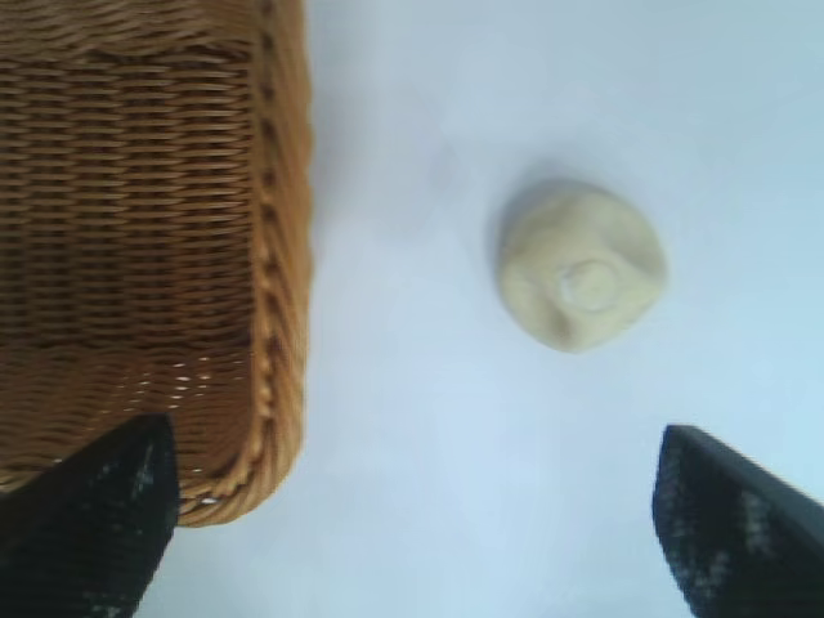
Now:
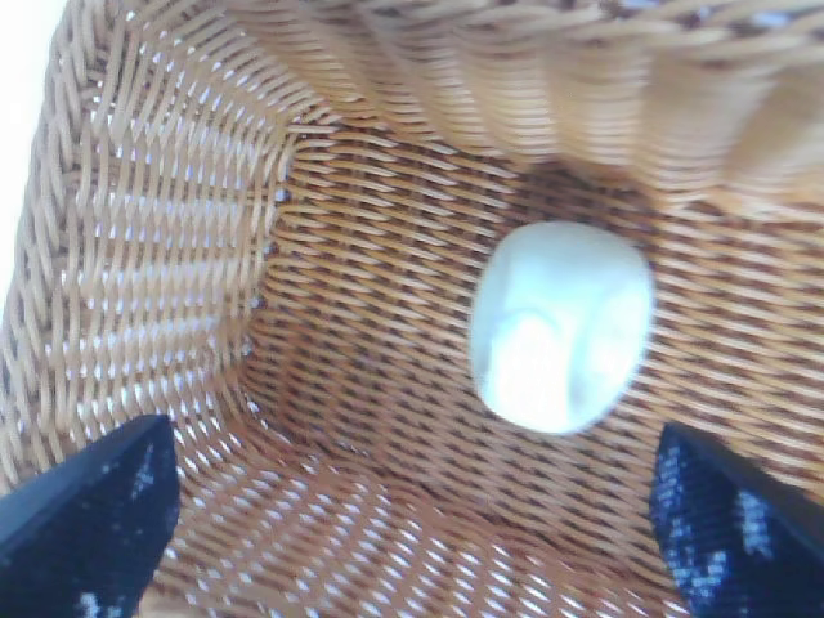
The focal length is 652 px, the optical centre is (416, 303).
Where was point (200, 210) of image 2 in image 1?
out of view
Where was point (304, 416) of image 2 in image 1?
out of view
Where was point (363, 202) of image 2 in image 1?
out of view
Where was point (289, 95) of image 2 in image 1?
out of view
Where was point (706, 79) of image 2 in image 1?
out of view
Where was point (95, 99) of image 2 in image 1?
out of view
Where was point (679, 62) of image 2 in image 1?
out of view
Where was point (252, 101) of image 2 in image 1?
out of view
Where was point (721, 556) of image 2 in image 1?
on the gripper
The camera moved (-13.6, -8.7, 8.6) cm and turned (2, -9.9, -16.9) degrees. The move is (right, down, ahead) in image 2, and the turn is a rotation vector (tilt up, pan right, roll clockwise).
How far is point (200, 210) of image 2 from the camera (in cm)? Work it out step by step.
Same point in image 1: out of view, so can't triangulate
Depth ≈ 22.5 cm
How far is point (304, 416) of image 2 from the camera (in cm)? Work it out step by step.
Same point in image 1: out of view, so can't triangulate
Depth ≈ 25.0 cm
